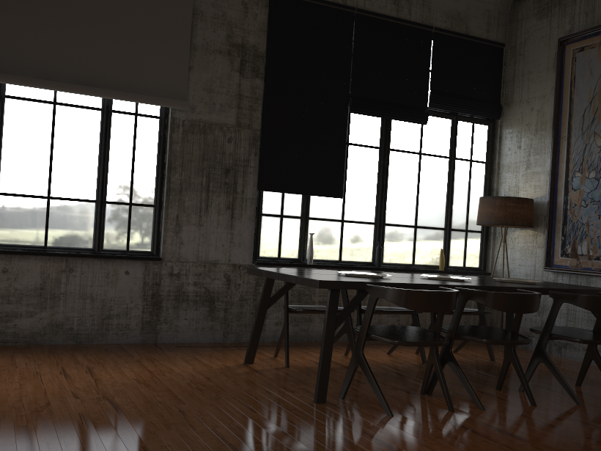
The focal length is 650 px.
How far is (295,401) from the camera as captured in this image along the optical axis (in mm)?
5261

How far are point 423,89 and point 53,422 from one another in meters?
6.73

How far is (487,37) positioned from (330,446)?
24.0 ft

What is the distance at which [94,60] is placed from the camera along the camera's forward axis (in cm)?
715

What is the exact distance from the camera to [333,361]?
715 cm

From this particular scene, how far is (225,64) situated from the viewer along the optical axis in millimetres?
7856

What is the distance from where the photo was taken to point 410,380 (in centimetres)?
640

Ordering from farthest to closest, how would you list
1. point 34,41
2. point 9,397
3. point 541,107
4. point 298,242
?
point 541,107, point 298,242, point 34,41, point 9,397

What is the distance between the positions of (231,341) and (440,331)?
3140 millimetres

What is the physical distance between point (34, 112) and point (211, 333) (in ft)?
10.5

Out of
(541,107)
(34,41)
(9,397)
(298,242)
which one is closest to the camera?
(9,397)

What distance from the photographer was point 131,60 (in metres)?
7.33

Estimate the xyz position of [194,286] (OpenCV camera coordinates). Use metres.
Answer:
(-1.26, 0.73, 7.71)

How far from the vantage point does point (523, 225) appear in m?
8.64

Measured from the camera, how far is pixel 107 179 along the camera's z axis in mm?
7353

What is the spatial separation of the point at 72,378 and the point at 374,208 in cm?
476

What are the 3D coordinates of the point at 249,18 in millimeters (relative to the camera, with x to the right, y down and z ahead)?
(-624, -2526, 7985)

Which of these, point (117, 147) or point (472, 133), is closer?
point (117, 147)

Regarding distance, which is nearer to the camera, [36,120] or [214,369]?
[214,369]

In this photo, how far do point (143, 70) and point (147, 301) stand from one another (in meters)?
2.65

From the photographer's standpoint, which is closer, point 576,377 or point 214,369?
point 214,369

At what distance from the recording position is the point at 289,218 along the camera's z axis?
8357mm

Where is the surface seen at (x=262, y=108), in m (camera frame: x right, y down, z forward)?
(-0.47, -1.47, 8.16)
